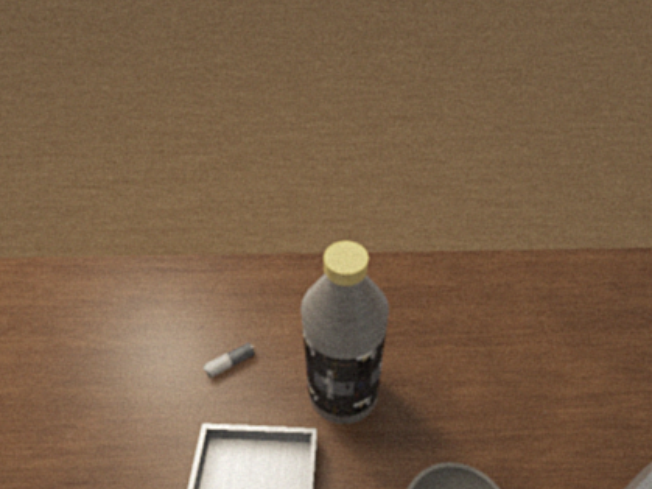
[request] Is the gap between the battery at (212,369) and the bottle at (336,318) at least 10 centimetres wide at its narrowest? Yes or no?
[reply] No
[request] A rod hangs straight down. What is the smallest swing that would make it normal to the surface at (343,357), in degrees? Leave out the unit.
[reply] 90
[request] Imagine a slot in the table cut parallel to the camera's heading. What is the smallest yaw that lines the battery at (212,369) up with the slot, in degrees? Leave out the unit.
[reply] 59
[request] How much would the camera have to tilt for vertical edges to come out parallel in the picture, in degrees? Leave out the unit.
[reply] 46
